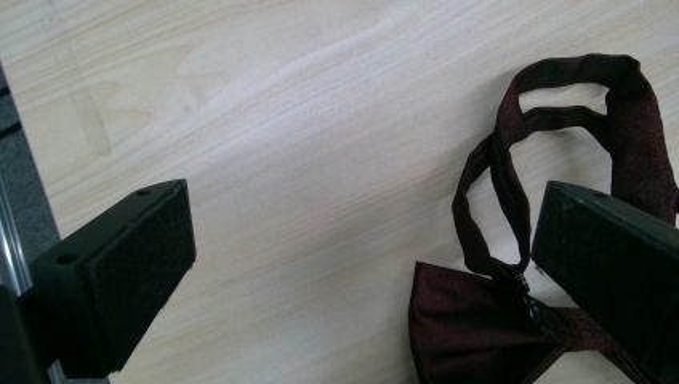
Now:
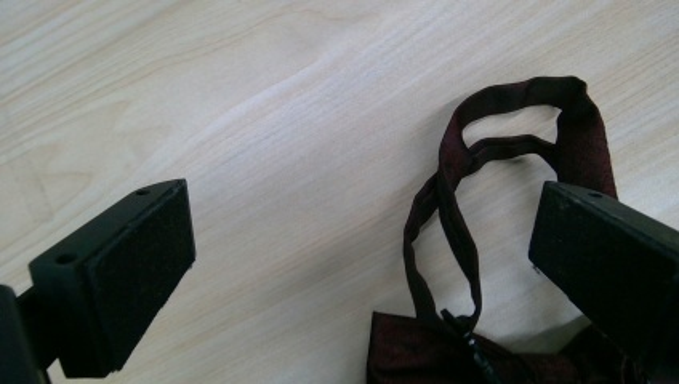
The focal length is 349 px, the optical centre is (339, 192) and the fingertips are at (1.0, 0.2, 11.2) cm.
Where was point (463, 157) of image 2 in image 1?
[518, 122]
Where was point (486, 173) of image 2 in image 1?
[533, 141]
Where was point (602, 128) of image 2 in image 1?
[655, 103]
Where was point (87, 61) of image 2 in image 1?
[153, 3]
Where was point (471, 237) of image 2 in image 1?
[525, 195]
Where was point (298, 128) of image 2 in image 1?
[357, 85]
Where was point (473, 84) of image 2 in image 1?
[528, 56]
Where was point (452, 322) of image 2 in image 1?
[503, 266]
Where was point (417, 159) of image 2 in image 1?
[468, 123]
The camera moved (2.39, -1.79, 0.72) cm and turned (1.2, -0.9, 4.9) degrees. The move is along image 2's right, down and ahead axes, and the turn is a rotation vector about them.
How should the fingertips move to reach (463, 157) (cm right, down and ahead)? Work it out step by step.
Match in image 1: (518, 122)
Lens distortion: small
With the camera's turn undone = (518, 122) rotated by (-1.2, 0.9, -4.9) degrees = (518, 114)
Parallax in x = 518 - 463 = 55 px
Pixels from centre = 518 - 339 = 179 px
Depth = (focal length × move right - pixels from centre × move ahead) / parallax = (349 × 2.39 - 179 × 0.72) / 55 = (834.11 - 128.88) / 55 = 705.23 / 55 = 12.8 cm
Right of the camera = (x - centre x) × depth / focal length = (463 - 339) × 12.8 / 349 = 4.5 cm
Down from the camera = (y - centre y) × depth / focal length = (157 - 192) × 12.8 / 349 = -1.3 cm
From the fingertips = (right, down, depth) - fingertips = (4.5, -1.3, 12.8) - (1.0, 0.2, 11.2) = (3.5, -1.5, 1.6) cm
Between the fingers? no
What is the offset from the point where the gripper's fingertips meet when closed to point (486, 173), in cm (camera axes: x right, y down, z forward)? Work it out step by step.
Match in image 1: (533, 141)
Lens distortion: small
With the camera's turn undone = (533, 141) rotated by (-1.2, 0.9, -4.9) degrees = (535, 131)
Parallax in x = 535 - 486 = 49 px
Pixels from centre = 535 - 339 = 196 px
Depth = (focal length × move right - pixels from centre × move ahead) / parallax = (349 × 2.39 - 196 × 0.72) / 49 = (834.11 - 141.12) / 49 = 692.99 / 49 = 14.1 cm
Right of the camera = (x - centre x) × depth / focal length = (486 - 339) × 14.1 / 349 = 5.9 cm
Down from the camera = (y - centre y) × depth / focal length = (173 - 192) × 14.1 / 349 = -0.8 cm
From the fingertips = (right, down, depth) - fingertips = (5.9, -0.8, 14.1) - (1.0, 0.2, 11.2) = (4.9, -1.0, 2.9) cm
Between the fingers? no
